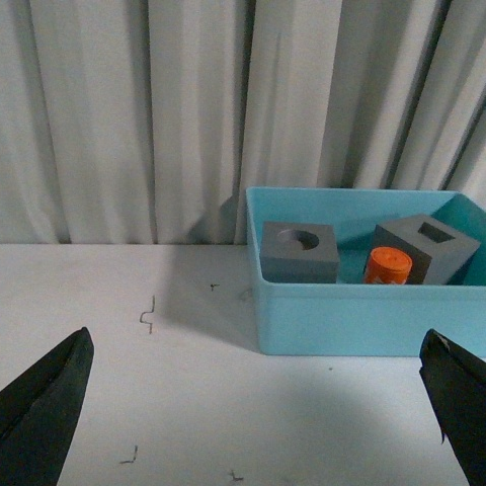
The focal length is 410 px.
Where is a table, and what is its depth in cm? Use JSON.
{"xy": [41, 305], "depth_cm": 50.9}
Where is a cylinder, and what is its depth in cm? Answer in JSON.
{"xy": [386, 265], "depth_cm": 45.2}
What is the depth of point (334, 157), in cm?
56.5
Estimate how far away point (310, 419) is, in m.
0.38
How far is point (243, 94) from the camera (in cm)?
50.5
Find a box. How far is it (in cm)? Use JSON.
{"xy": [363, 319], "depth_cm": 40.5}
